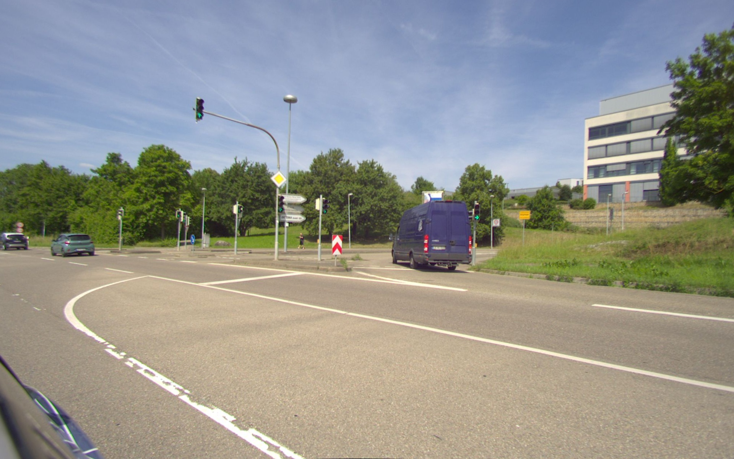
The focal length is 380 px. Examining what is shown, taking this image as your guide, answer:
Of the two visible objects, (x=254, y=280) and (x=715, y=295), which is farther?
(x=254, y=280)

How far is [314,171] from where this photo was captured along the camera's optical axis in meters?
53.0

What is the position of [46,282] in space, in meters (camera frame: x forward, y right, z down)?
(12.12, -9.99, 1.69)

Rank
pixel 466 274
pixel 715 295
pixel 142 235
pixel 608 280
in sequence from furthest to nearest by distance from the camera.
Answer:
pixel 142 235 → pixel 466 274 → pixel 608 280 → pixel 715 295

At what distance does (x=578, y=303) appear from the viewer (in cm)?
781

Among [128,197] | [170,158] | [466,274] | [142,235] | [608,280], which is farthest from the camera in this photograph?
[170,158]

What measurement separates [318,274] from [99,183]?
5467 cm

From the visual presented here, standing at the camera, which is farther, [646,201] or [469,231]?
[646,201]

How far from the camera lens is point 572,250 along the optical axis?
22.8 meters

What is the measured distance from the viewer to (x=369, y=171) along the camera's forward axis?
49.8 meters

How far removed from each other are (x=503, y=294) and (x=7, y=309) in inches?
416

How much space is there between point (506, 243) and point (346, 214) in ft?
95.2

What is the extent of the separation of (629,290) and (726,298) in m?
1.84

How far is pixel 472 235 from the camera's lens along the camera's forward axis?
14590 millimetres

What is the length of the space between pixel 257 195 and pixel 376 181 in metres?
21.5

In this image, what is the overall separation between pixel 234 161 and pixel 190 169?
7.41m

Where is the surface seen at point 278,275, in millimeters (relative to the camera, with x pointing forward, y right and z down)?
(13518, -2924, 1612)

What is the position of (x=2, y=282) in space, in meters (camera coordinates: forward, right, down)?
(12.29, -11.57, 1.70)

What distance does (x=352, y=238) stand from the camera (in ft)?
184

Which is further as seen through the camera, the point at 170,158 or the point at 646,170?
the point at 646,170

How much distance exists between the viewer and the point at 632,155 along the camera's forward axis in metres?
74.6

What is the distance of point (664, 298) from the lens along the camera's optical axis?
8470 mm

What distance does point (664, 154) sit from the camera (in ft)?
231
